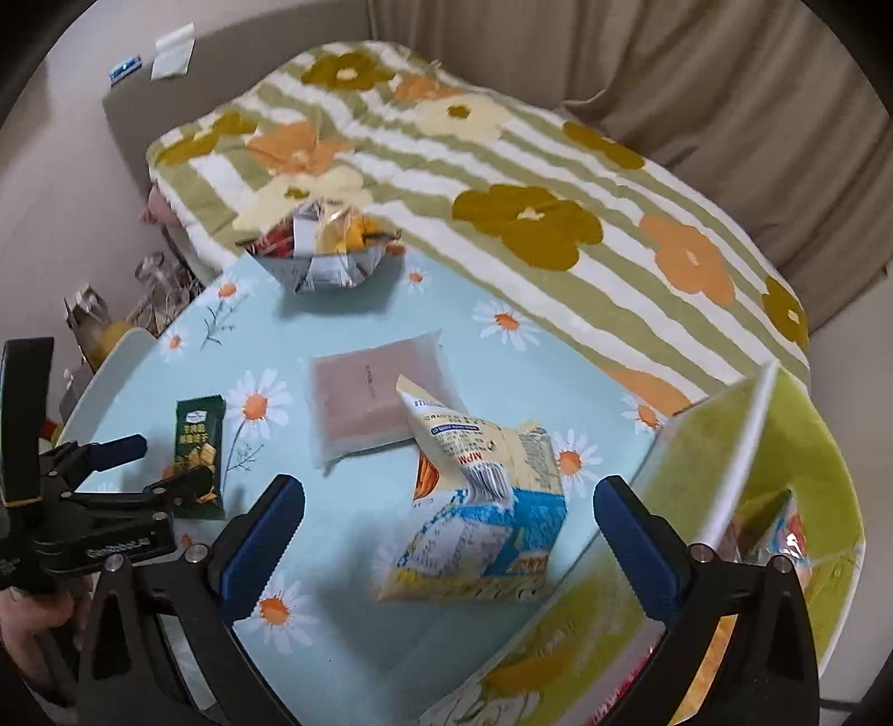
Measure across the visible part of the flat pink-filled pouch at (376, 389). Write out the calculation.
True span ≈ 6.6 cm
Endpoints: (363, 350), (395, 443)
Span in pixels = √((395 − 363)² + (443 − 350)²) = 98 px
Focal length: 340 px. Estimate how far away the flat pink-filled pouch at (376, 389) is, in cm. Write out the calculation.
Distance from the camera = focal length × true span ÷ span in pixels = 340 × 6.6 ÷ 98 = 22.9 cm
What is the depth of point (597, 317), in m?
0.521
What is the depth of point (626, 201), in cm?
66.6
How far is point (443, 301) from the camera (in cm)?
28.6
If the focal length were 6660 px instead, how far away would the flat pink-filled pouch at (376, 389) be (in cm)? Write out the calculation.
Distance from the camera = focal length × true span ÷ span in pixels = 6660 × 6.6 ÷ 98 = 448.5 cm
